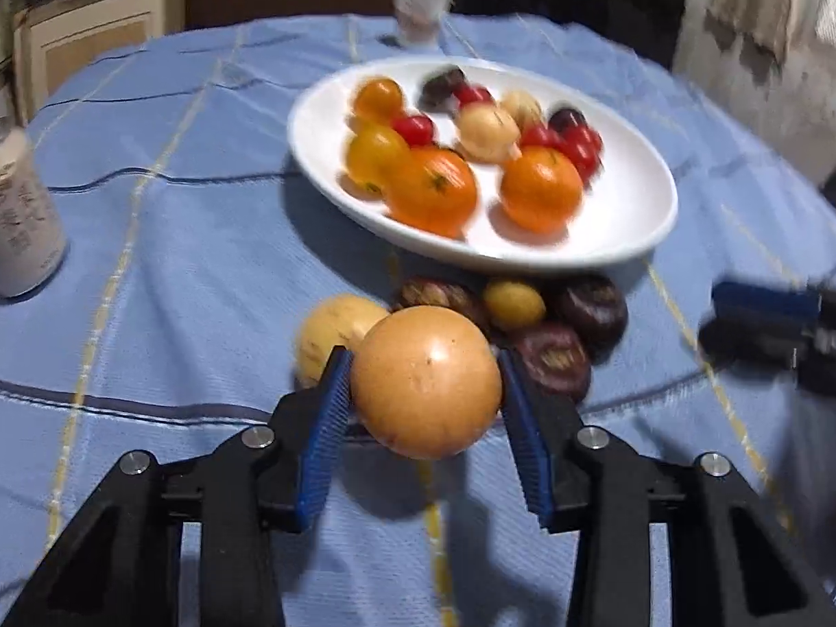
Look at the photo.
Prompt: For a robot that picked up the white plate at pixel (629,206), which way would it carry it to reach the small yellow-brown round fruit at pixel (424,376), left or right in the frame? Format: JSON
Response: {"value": "left"}

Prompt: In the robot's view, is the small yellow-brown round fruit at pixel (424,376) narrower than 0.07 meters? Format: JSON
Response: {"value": true}

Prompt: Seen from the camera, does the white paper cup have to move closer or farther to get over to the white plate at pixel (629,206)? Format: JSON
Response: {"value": "closer"}

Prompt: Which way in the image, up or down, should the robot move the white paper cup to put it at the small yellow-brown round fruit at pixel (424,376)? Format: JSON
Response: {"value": "down"}

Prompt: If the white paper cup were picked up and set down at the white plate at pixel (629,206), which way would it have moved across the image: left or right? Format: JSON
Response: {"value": "right"}

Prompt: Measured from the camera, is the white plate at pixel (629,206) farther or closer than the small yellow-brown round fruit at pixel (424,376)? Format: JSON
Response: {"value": "farther"}

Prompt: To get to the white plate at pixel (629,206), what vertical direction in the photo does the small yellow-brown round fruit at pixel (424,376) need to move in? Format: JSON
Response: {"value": "up"}

